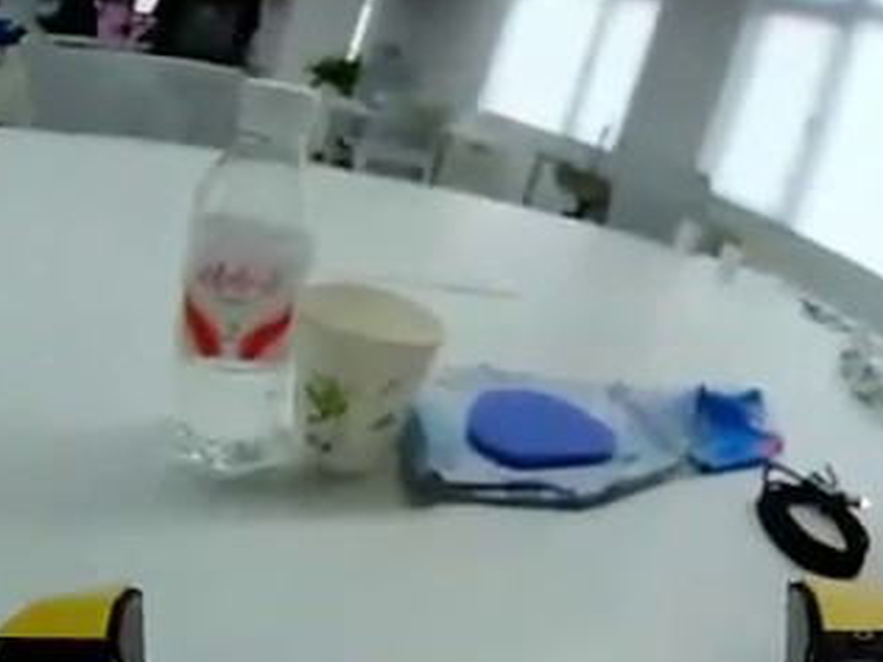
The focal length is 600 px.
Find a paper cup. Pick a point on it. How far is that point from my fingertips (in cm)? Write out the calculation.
Where the fingertips would meet: at (438, 571), depth ~ 12.4 cm
Paper cup: at (367, 339), depth ~ 25.6 cm
Forward = object depth - fingertip depth = 25.6 - 12.4 = 13.2 cm
Right of the fingertips ~ -3.3 cm
Down from the fingertips ~ -5.2 cm
Distance = sqrt(forward**2 + right**2 + down**2) = sqrt(13.2**2 + (-3.3)**2 + (-5.2)**2) = 14.6 cm
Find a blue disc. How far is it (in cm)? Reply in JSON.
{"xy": [529, 428], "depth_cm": 37.0}
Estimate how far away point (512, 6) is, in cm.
419.0
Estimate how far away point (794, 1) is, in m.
2.209
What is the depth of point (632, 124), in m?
3.173
